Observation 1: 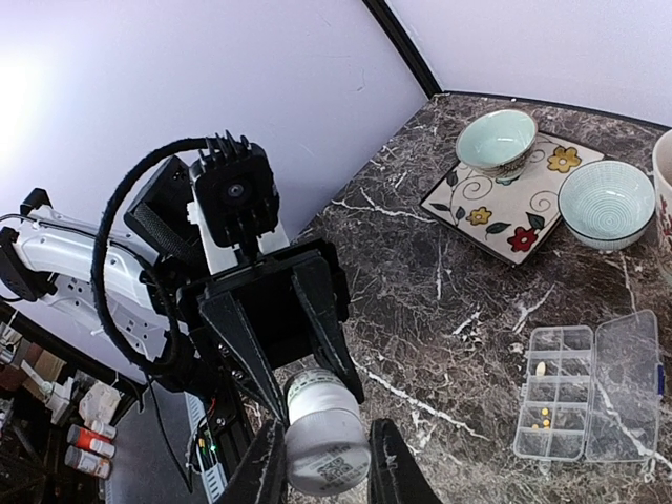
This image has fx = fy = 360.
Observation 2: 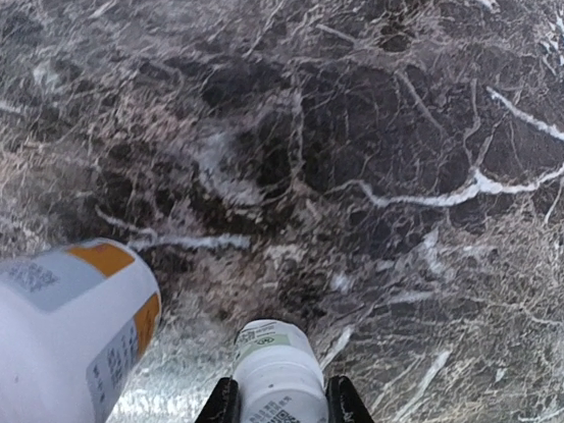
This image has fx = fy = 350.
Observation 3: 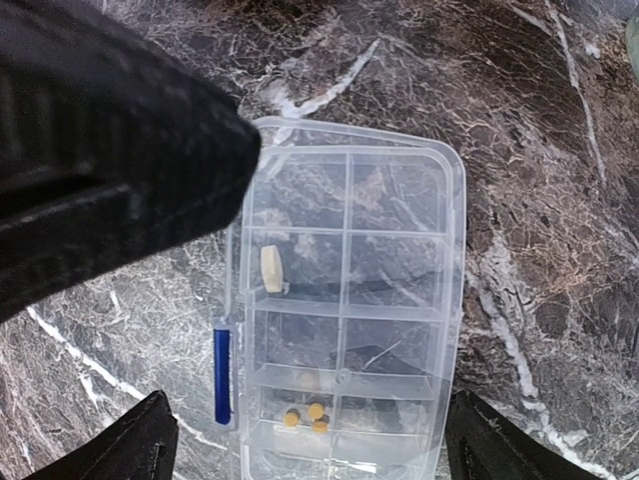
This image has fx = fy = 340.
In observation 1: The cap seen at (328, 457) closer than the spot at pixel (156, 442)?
Yes
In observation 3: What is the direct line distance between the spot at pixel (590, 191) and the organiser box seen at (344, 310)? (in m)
0.106 m
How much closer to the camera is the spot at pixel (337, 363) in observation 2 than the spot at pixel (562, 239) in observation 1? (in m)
0.224 m
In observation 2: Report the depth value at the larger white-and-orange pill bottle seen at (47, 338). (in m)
0.050 m
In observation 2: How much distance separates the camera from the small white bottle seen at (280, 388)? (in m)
0.080 m
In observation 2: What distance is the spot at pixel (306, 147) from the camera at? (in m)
0.132 m
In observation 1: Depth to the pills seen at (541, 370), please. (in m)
0.293 m
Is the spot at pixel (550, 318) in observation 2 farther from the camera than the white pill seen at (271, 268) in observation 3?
Yes
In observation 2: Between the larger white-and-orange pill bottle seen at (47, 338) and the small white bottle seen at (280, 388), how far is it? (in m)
0.056 m
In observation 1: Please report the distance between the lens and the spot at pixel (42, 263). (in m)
0.308 m
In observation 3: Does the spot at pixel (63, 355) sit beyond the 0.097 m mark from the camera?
Yes
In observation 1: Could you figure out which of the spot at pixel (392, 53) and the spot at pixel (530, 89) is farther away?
The spot at pixel (392, 53)
